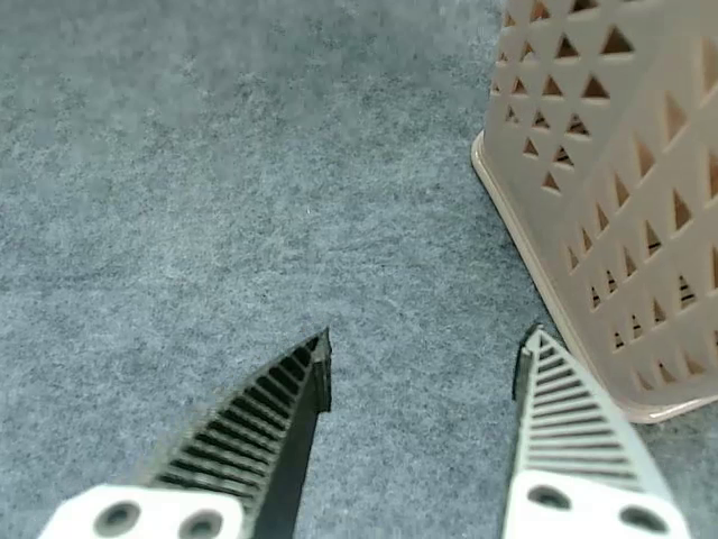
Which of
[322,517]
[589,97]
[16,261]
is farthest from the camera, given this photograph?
[16,261]

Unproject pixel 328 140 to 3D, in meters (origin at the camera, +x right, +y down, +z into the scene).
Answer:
(-0.015, -0.064, 0.251)

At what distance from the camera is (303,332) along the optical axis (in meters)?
0.21

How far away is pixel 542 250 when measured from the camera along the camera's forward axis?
0.652ft

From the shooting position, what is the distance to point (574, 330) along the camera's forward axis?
0.633ft

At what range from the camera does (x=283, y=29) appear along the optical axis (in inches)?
11.20

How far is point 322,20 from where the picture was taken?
0.932 feet

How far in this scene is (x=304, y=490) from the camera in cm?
19.2

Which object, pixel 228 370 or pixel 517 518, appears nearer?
pixel 517 518

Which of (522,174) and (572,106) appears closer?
(572,106)

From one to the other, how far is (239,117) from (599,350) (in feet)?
0.66

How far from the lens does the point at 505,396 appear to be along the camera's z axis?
19.6cm

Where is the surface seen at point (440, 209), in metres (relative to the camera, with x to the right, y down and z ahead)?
(0.037, -0.027, 0.230)

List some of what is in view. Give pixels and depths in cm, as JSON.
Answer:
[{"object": "carpet", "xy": [203, 168], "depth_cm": 25.3}, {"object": "basket", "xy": [606, 215], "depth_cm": 14.6}]

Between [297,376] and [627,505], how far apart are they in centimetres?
6.9

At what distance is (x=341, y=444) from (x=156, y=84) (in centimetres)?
21.4

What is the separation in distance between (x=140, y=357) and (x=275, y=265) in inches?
2.72

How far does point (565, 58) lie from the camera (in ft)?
0.46
